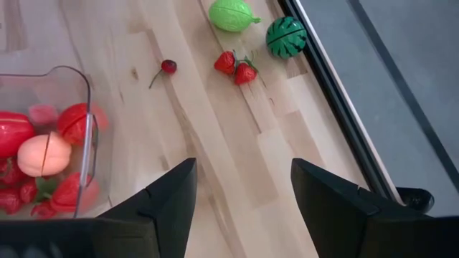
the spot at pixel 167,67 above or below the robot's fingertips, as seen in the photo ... Above.
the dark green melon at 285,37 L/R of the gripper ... Right.
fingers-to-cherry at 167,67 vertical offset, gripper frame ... 0.018 m up.
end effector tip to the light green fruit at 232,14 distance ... 0.309 m.
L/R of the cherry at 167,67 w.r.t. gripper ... Left.
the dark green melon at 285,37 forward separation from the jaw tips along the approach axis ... 0.273 m.
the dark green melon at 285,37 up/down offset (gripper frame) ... 0.060 m up.
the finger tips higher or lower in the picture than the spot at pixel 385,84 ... Lower.
